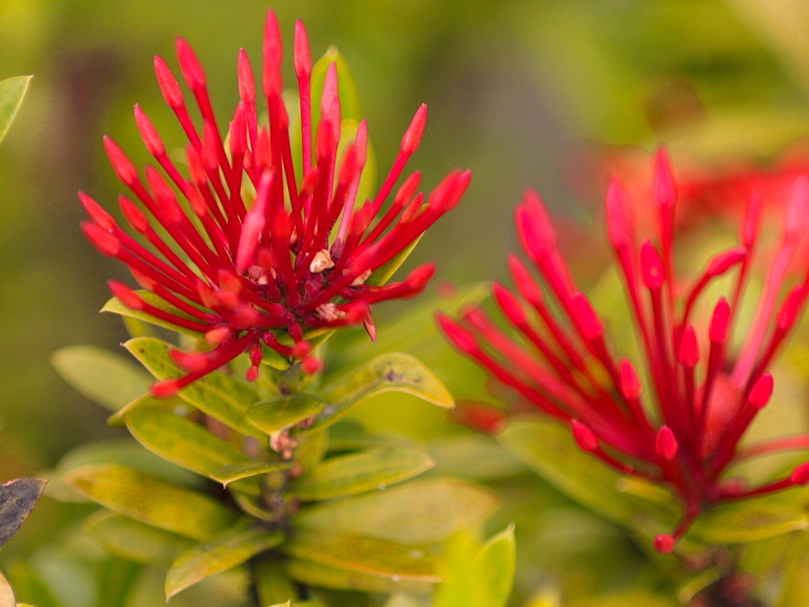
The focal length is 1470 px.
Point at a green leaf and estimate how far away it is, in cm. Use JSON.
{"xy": [404, 511], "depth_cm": 15.2}
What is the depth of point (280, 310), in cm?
13.4
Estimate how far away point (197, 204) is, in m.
0.130
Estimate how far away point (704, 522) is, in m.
0.156
